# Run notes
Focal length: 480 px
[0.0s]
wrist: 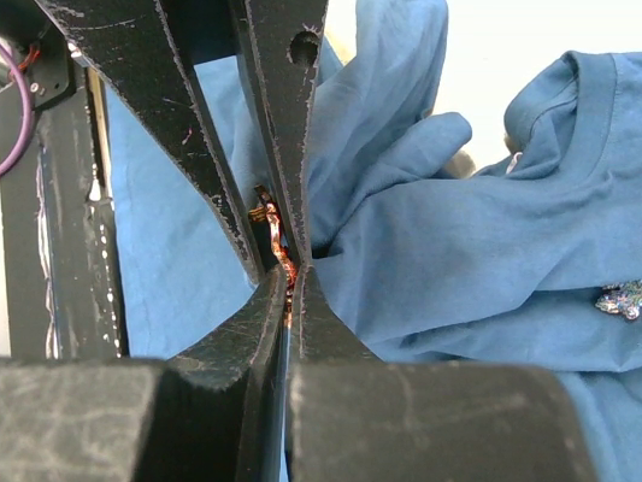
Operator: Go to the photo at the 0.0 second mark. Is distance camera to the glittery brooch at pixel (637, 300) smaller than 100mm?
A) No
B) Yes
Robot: A
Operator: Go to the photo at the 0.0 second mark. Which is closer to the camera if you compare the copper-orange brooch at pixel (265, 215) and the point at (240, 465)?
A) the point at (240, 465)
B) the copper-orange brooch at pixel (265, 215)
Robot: A
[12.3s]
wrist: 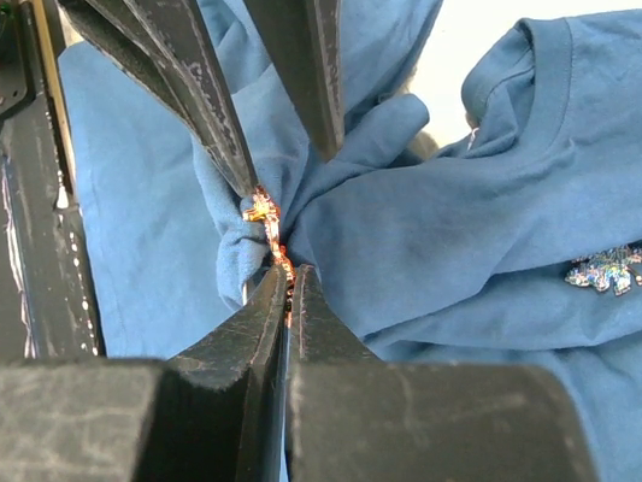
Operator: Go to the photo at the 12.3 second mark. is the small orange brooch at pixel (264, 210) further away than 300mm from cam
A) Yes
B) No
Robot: B
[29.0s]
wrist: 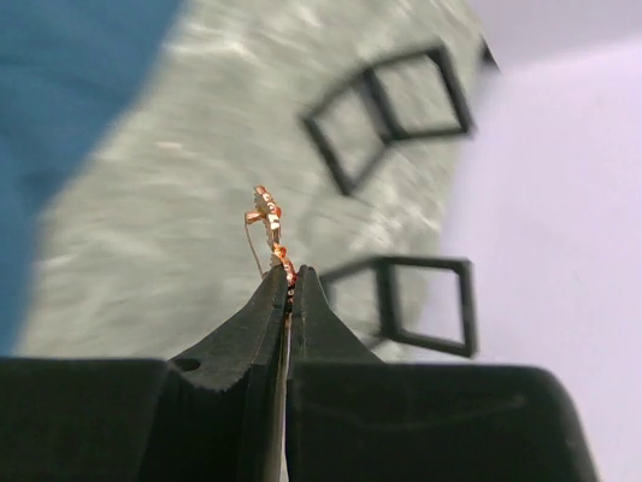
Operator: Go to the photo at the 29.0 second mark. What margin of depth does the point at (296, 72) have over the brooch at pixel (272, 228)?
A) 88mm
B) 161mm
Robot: B
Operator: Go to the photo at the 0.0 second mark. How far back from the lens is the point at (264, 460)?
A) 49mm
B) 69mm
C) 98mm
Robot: B
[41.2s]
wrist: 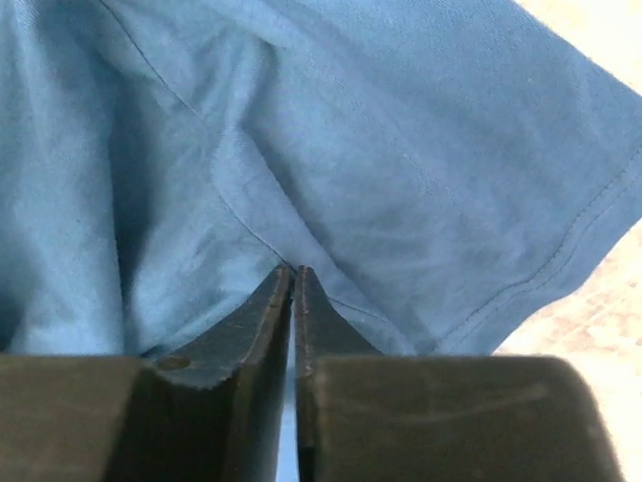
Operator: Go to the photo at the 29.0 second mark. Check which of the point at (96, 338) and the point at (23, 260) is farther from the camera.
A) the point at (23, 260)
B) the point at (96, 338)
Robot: B
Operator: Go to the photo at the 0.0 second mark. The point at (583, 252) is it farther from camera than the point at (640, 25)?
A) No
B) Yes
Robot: A
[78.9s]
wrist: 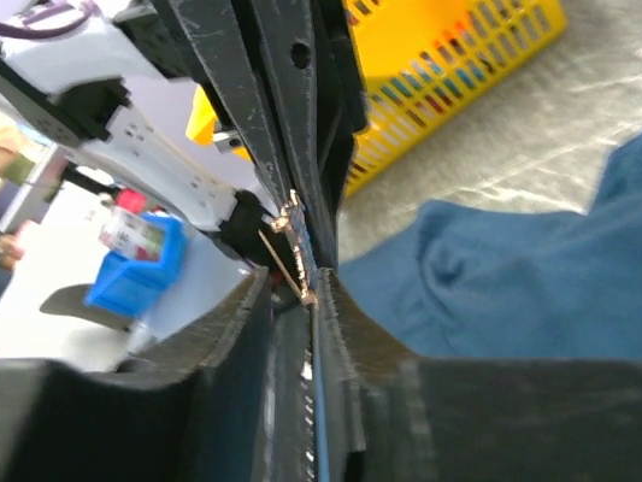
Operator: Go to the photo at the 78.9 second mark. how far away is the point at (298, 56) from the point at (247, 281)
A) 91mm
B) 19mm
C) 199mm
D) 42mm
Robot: A
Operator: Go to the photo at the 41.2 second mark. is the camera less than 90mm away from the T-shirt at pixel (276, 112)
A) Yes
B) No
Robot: B
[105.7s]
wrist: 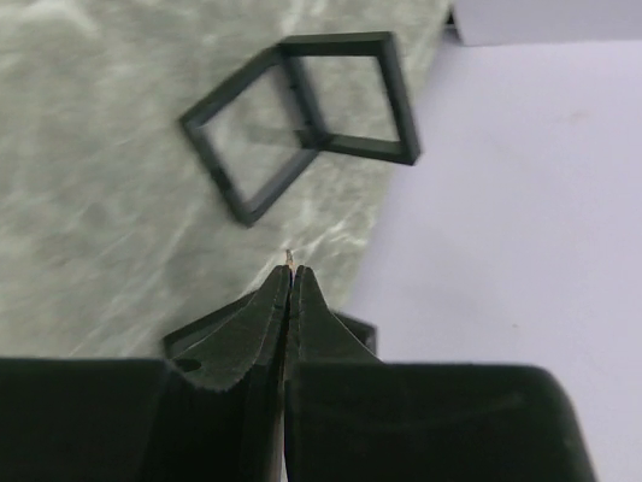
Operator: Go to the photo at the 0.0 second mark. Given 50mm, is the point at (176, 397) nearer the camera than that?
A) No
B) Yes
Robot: B
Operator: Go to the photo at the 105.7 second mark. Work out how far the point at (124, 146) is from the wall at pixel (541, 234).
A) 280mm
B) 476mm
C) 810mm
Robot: A
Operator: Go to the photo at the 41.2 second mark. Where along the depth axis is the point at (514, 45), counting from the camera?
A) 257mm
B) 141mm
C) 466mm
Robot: B
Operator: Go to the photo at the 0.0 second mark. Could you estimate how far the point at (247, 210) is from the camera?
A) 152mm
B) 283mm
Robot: A
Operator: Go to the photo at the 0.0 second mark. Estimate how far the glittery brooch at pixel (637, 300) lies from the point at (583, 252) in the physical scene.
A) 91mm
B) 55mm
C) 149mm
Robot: B
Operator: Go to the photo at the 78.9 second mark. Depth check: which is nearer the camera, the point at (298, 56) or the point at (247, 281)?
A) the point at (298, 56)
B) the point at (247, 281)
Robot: B
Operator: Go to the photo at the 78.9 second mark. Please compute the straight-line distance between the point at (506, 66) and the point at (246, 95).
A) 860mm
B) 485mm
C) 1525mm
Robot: B
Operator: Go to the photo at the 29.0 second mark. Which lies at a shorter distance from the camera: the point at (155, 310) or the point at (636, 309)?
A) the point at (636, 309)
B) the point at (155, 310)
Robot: B
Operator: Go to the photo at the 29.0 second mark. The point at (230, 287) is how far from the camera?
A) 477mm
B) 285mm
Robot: B
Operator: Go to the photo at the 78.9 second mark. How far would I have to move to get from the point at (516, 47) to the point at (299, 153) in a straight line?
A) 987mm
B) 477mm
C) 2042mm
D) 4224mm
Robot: B
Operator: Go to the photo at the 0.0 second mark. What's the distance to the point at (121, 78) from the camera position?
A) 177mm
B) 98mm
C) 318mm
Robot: B
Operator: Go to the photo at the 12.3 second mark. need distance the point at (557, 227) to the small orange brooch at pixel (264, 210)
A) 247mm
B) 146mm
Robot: B
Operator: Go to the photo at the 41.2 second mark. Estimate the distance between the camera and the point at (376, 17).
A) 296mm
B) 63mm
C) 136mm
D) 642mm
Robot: C
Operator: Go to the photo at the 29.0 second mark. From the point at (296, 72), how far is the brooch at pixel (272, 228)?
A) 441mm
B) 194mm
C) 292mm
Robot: B
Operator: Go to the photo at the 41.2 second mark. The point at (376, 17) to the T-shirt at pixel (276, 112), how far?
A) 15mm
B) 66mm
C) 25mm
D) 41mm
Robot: D
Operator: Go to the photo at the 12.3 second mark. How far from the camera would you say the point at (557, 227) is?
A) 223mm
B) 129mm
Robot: A
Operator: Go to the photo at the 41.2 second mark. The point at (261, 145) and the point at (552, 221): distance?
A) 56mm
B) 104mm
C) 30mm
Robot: B
